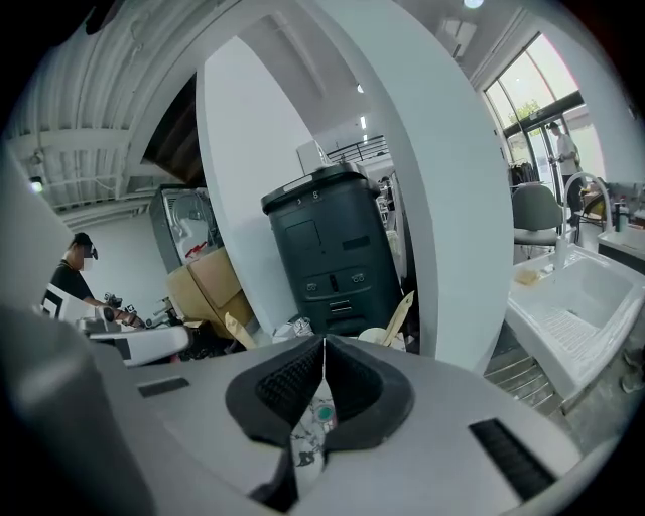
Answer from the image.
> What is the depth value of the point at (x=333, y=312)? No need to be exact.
0.74m
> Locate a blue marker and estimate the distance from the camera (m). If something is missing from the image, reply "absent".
absent
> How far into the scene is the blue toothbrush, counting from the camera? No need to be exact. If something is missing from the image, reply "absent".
absent
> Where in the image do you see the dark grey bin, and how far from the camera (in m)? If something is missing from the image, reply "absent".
(x=329, y=246), 0.66m
